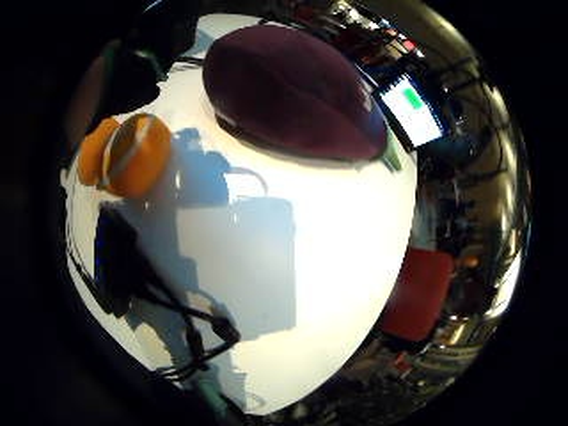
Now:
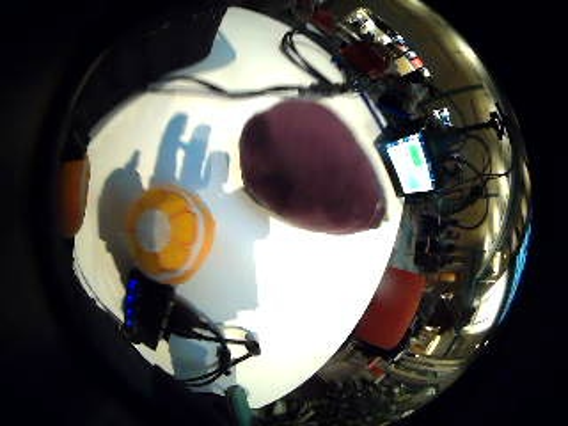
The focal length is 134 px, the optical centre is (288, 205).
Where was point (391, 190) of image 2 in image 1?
[396, 141]
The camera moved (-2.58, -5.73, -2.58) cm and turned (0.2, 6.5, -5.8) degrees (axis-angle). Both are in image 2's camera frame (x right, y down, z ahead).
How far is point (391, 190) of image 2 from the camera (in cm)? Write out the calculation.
Same point in image 1: (396, 141)
Lens distortion: too large to triangulate
Depth ≈ 22.8 cm
